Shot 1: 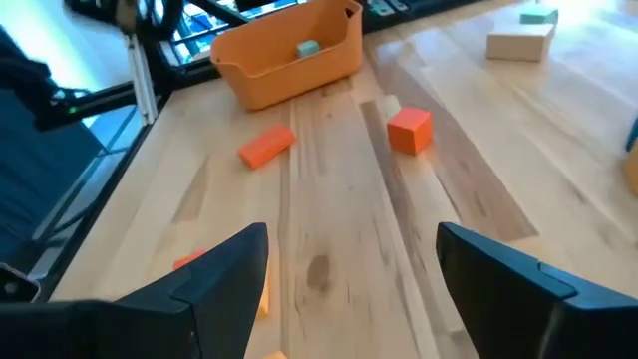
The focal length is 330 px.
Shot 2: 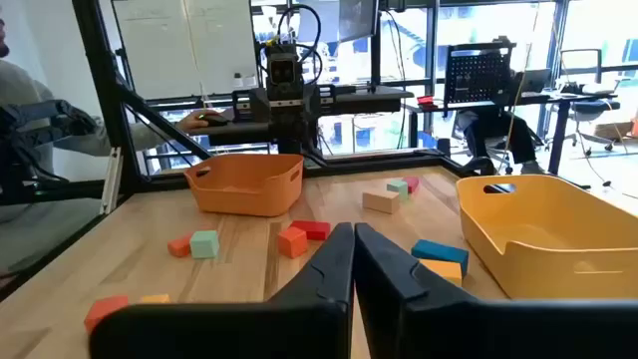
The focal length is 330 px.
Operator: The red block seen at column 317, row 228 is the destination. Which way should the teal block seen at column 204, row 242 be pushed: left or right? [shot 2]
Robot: Right.
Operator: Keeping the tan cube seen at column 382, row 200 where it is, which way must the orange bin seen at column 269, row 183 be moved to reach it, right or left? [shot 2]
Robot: Right.
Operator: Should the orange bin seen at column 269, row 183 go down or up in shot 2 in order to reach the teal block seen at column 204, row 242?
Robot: Down.
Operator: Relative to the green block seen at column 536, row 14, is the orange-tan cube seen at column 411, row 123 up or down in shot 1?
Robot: Down.
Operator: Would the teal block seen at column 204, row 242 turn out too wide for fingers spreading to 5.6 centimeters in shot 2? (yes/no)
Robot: No.
